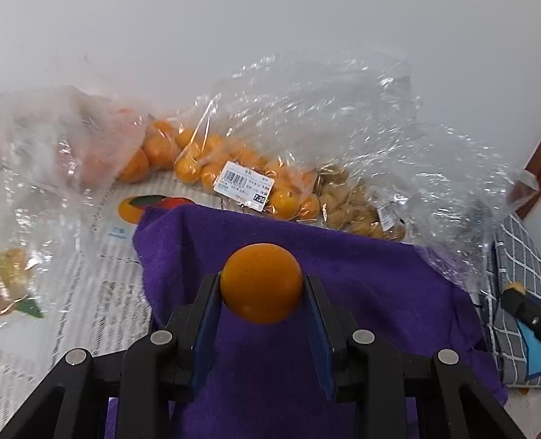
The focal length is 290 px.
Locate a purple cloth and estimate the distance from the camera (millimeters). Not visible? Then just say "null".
column 360, row 306, 263 mm
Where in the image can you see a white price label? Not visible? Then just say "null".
column 245, row 186
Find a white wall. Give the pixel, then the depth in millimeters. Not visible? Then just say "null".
column 266, row 1, 266 mm
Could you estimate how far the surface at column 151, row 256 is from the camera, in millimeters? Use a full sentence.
In camera coordinates, the surface at column 151, row 256 has a depth of 204 mm.
